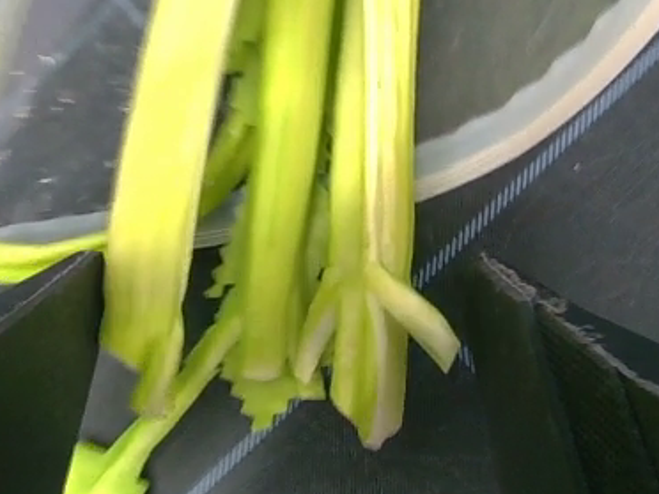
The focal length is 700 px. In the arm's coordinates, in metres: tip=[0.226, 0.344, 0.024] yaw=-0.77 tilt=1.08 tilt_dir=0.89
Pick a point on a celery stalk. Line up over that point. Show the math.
Celery stalk: at (310, 124)
Going straight down, the gripper lands at: (282, 277)
Gap right in the picture: about 0.007 m
Gap up in the picture: about 0.032 m
Picture right, in the arm's axes = (cos(yaw), sin(yaw)) = (cos(-0.77), sin(-0.77)) = (0.718, -0.696)
Picture up, in the arm's axes = (-sin(yaw), cos(yaw)) = (0.696, 0.718)
Move = gap right * picture right + gap up * picture up = 0.007 * (0.718, -0.696) + 0.032 * (0.696, 0.718) = (0.027, 0.018) m
Goal = tip + move = (0.226, 0.344) + (0.027, 0.018) = (0.253, 0.362) m
Length of the move = sqrt(0.027^2 + 0.018^2) = 0.032 m
Lined up to begin with (within 0.02 m)? 0.032 >= 0.02, so no
